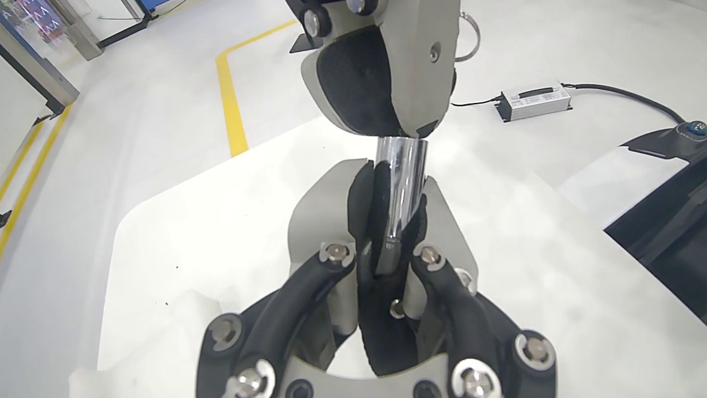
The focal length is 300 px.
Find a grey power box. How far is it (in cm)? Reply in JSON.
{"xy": [547, 98], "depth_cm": 124.7}
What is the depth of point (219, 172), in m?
0.524
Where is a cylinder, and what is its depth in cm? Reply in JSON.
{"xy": [402, 156], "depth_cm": 10.7}
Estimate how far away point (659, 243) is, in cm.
60.6
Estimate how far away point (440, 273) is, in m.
0.085
